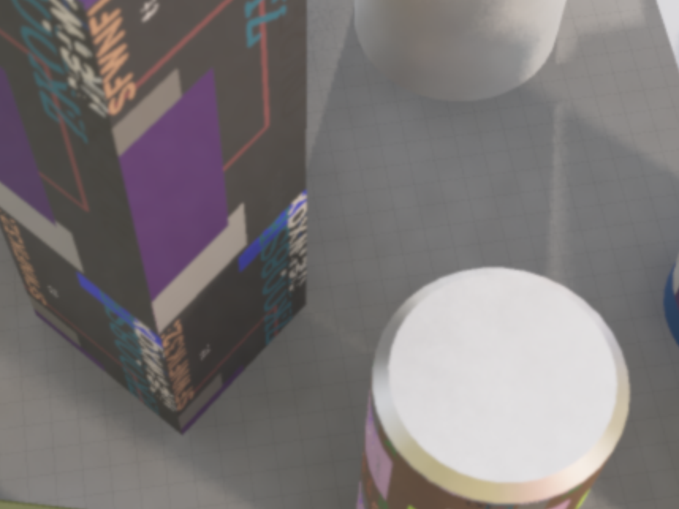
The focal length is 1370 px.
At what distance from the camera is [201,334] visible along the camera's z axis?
42.6 centimetres

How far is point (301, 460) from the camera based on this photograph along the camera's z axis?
469 mm

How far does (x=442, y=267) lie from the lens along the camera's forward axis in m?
0.51

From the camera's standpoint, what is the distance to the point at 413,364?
1.160 ft

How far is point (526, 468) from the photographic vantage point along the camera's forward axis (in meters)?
0.34

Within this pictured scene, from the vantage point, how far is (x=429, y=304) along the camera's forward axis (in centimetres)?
36.2

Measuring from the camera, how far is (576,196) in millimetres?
520

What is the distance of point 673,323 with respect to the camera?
0.49m
